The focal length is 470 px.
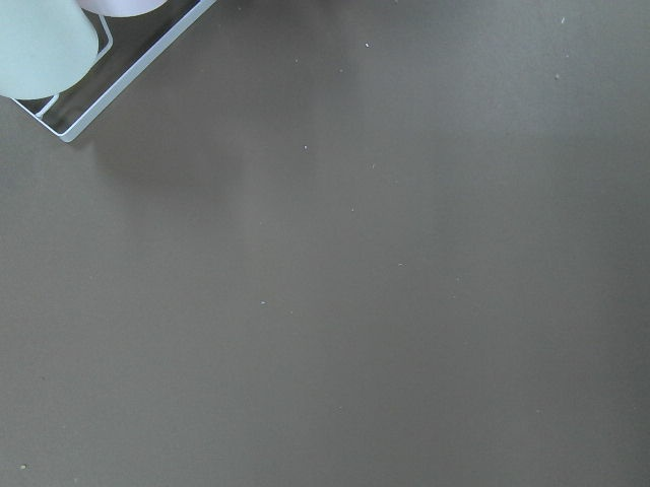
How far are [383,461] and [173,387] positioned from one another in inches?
6.81

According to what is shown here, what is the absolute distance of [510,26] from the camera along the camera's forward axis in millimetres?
443

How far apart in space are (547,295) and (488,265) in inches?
2.33

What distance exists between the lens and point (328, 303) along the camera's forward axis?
383 millimetres

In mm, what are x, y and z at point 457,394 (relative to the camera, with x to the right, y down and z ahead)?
(108, 121, 386)

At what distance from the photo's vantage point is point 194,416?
358 mm

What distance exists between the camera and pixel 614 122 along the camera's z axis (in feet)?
1.45

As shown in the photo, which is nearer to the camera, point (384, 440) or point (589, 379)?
point (384, 440)

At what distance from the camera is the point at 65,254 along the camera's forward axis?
363 millimetres

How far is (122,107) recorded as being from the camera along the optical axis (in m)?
0.39

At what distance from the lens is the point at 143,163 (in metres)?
0.38

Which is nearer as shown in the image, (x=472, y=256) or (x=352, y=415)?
(x=352, y=415)

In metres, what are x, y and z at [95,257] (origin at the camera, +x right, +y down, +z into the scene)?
(-0.178, 0.008, 0.366)

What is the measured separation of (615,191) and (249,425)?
0.38m

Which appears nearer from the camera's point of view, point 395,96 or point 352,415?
point 352,415

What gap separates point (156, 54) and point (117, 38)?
0.03 m

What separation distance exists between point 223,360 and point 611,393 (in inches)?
12.91

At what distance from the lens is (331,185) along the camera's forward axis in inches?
15.68

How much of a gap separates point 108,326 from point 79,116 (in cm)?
16.9

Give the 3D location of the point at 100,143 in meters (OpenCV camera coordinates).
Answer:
(-0.181, -0.083, 0.379)

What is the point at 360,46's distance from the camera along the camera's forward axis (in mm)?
421
